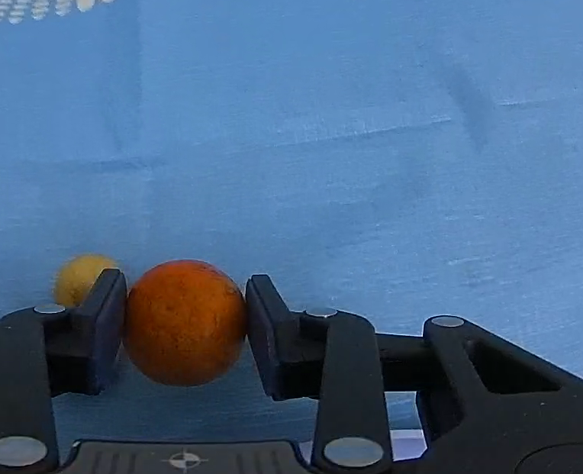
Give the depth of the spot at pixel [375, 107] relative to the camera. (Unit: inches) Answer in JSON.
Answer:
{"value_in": 9.4}
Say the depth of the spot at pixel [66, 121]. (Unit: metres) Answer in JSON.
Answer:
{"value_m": 0.246}
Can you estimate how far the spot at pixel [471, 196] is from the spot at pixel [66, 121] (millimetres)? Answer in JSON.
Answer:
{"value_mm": 181}
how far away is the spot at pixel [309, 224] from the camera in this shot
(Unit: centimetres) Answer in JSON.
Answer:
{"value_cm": 21.7}
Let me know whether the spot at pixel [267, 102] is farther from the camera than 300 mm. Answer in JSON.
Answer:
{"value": false}
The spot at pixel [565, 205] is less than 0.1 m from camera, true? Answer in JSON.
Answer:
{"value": false}
